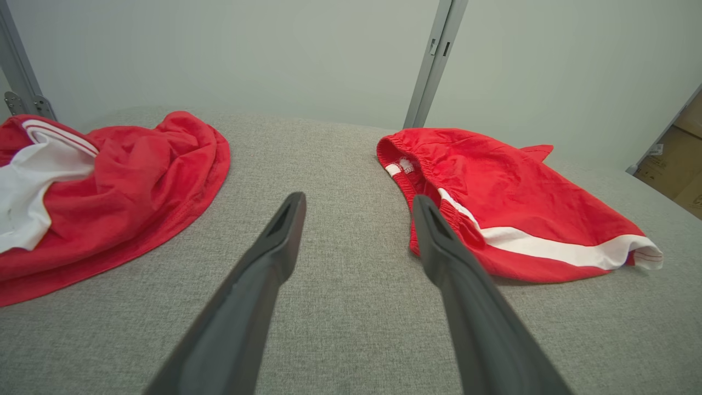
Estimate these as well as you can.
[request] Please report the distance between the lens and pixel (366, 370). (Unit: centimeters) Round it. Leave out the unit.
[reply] 16
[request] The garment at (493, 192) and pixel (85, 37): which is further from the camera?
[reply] pixel (85, 37)
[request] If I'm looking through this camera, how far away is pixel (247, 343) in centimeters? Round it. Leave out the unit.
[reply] 6
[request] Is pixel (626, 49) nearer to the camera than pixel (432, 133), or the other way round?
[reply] pixel (432, 133)
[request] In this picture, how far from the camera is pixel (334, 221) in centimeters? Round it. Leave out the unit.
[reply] 25
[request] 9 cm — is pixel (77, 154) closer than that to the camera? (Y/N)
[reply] N.
